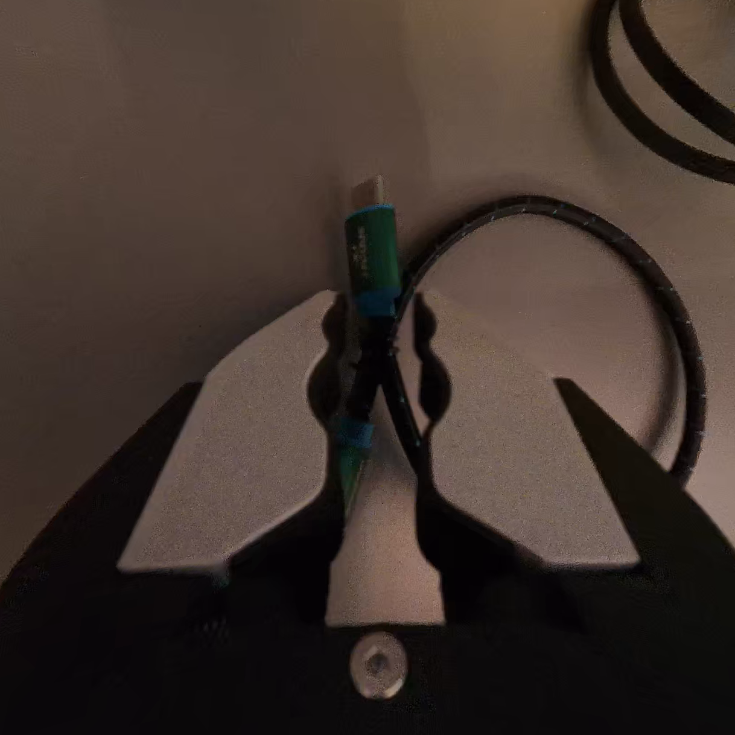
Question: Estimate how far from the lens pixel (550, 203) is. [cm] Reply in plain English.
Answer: Its depth is about 17.1 cm.

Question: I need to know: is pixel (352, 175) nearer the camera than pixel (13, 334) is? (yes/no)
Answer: no

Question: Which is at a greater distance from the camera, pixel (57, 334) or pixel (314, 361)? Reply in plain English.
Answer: Looks like pixel (57, 334).

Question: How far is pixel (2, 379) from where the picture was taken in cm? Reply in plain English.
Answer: 13.9 cm or so.

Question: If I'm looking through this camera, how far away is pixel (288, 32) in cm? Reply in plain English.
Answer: The camera is 15.5 cm from pixel (288, 32).

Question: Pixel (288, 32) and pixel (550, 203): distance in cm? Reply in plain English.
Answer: About 10.9 cm apart.

